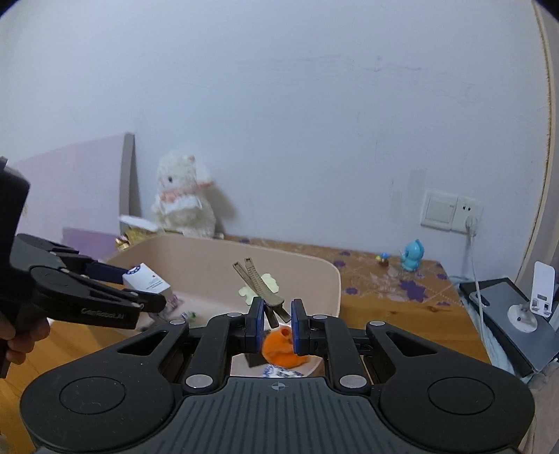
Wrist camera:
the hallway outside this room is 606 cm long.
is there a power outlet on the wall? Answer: yes, there's a white outlet on the wall at the right.
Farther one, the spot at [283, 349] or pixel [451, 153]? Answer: pixel [451, 153]
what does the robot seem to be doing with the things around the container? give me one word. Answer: sorting
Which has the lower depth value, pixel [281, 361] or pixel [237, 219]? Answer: pixel [281, 361]
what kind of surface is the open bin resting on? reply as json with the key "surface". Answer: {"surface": "wooden table"}
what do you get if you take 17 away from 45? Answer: it's 28
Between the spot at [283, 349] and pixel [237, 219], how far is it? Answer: 424mm
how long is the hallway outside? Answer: the hallway is 606 cm long.
